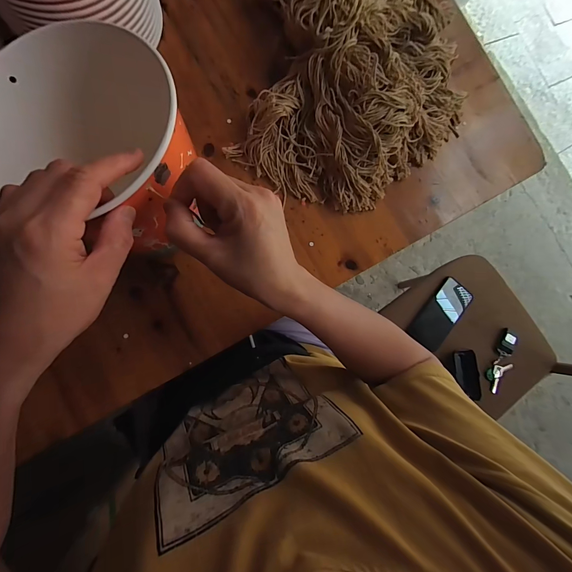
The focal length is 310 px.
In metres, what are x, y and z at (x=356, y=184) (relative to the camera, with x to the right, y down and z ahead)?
(0.085, -0.122, 0.368)

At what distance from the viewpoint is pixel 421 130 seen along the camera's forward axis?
0.377 m

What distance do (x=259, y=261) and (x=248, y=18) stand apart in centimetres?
37.0

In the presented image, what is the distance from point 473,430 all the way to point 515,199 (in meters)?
1.237

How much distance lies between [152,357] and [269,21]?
17.51 inches

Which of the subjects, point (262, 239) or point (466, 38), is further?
point (466, 38)

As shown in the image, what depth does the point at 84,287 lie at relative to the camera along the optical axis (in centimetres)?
18.3

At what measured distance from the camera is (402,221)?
1.318 ft

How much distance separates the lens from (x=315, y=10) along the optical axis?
1.103 feet

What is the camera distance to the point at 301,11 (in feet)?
1.114

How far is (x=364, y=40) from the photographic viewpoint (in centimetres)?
34.5

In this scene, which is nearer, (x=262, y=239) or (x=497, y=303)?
(x=262, y=239)

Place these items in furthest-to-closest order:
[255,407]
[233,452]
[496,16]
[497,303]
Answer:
[496,16]
[497,303]
[255,407]
[233,452]

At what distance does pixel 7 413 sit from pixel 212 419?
0.619 ft

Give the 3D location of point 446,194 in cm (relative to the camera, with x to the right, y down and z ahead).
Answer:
(21.3, -12.1, 40.5)

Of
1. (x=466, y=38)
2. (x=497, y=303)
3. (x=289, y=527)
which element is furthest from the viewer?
(x=497, y=303)

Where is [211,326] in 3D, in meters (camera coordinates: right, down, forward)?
(-0.089, 0.048, 0.362)

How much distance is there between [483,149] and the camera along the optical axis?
41.5cm

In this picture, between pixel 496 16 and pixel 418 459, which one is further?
pixel 496 16

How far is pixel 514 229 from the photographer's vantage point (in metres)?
1.159

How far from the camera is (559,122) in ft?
4.501

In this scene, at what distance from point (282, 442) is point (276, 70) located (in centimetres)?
43.0

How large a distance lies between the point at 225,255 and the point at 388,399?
0.709 ft
